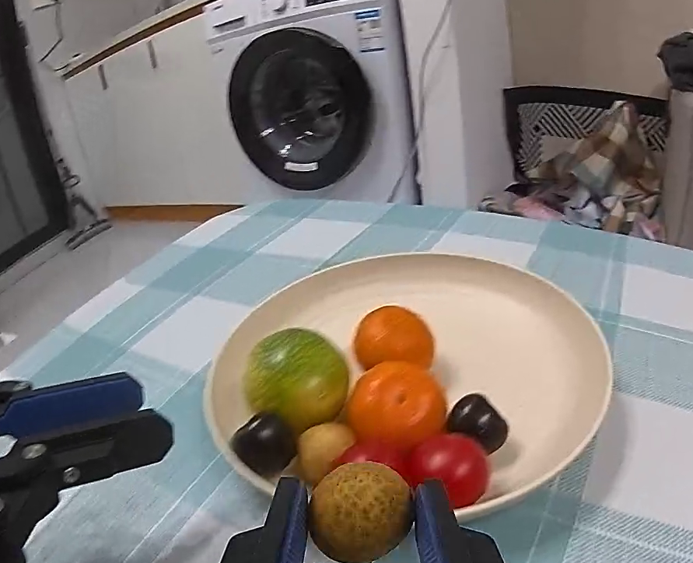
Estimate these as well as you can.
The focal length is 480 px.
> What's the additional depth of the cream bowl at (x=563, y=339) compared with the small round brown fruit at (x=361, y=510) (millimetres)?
136 millimeters.
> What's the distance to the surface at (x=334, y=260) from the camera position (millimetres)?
389 millimeters.
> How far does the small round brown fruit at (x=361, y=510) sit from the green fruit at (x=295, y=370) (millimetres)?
100 millimeters.
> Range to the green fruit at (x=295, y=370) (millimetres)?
201 millimeters.
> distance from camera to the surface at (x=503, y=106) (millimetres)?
1666 millimeters.
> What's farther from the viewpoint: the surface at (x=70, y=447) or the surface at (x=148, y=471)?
The surface at (x=148, y=471).
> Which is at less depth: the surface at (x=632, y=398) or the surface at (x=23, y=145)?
The surface at (x=632, y=398).
